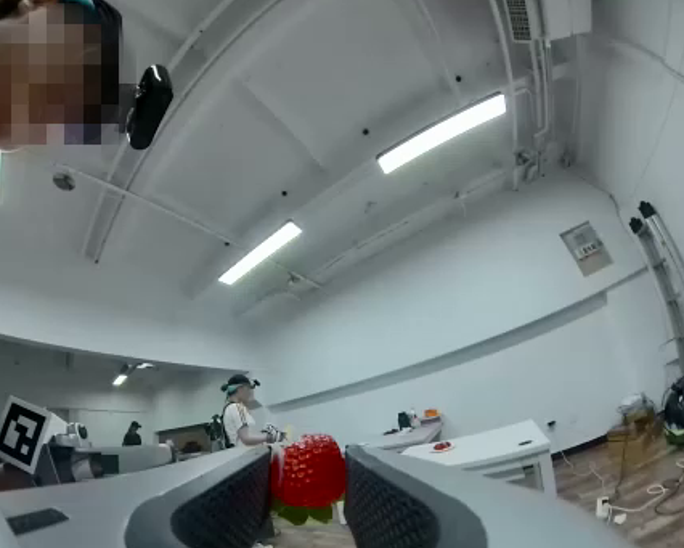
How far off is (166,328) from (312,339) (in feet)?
7.256

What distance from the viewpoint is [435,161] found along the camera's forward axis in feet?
9.088

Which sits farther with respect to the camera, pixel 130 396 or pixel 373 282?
pixel 130 396

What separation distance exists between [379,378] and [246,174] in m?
2.922

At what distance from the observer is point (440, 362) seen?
2.693 meters

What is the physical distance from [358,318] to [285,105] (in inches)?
104.14

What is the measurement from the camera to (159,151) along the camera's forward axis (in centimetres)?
183.4

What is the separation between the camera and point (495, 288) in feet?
8.619

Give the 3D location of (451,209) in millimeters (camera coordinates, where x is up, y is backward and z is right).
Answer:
(877, -3191, 1458)

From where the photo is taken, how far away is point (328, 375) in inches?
128.11

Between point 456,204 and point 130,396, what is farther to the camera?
point 130,396

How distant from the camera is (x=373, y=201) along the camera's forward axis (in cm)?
309.1

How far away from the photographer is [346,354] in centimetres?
324.0

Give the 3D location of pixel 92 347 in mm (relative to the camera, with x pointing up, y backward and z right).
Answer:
(-732, -1875, -2916)

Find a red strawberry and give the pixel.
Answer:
(309,474)

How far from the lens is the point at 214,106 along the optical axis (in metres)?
1.835

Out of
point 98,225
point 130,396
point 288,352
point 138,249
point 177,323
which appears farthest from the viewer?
point 130,396

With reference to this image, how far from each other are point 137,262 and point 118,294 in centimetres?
54.0
